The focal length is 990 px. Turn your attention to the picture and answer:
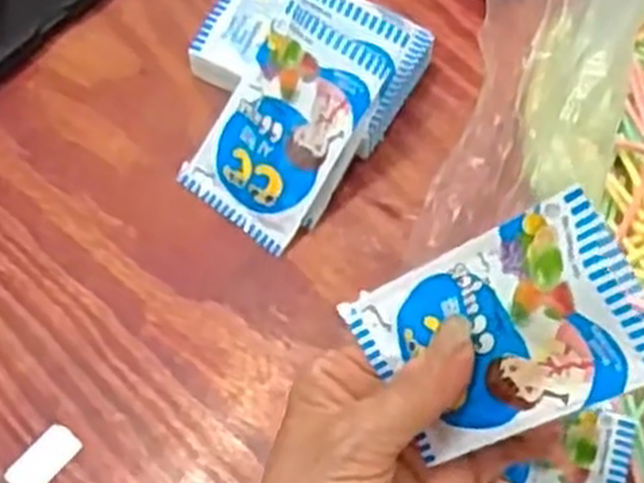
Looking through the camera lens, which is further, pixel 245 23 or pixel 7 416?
pixel 245 23

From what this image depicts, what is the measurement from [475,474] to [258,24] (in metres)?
0.258

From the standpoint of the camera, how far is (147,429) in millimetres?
446

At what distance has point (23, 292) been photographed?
479 millimetres

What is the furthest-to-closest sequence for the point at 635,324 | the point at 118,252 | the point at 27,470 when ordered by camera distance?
the point at 118,252
the point at 27,470
the point at 635,324

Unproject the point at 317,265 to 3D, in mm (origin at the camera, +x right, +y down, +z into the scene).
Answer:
(-2, 11, 475)

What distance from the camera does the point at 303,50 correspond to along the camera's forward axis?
46.5 centimetres

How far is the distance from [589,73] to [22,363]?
29.0 cm

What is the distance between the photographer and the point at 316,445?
0.334 metres

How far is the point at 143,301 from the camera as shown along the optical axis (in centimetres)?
47.2

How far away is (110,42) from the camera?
53.9cm

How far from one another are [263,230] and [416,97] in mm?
109

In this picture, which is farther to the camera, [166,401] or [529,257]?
[166,401]

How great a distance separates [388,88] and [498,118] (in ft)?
0.177

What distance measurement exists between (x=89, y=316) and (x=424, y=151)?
7.12 inches

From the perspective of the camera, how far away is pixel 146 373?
457 mm

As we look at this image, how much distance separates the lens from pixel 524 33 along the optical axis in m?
0.471

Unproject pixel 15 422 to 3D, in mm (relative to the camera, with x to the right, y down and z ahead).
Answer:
(-136, 82, 453)

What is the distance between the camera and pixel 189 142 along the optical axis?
50.9 centimetres

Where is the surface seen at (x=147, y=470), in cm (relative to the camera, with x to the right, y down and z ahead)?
(-7.6, 10.0, 43.8)

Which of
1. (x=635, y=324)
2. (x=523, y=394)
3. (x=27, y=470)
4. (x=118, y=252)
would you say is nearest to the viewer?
(x=635, y=324)

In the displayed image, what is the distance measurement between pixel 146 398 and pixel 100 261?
74 mm
